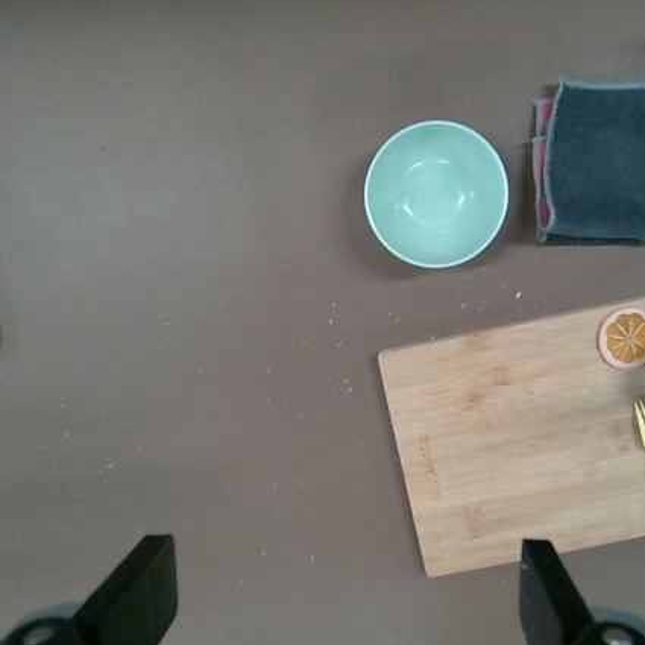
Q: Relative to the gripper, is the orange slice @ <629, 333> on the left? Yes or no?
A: no
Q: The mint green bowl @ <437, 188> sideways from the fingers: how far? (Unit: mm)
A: 55 mm right
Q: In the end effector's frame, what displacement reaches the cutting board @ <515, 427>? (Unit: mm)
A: 132 mm right / 70 mm down / 392 mm forward
